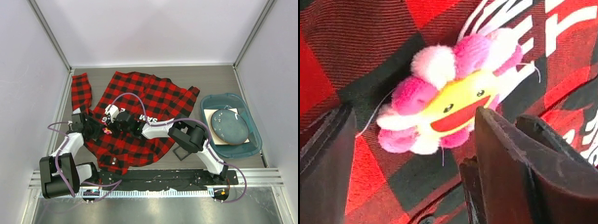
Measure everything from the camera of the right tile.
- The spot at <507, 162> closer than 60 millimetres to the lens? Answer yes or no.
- no
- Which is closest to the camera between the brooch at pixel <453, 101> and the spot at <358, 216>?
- the brooch at pixel <453, 101>
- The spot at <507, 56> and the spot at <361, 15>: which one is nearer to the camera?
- the spot at <361, 15>
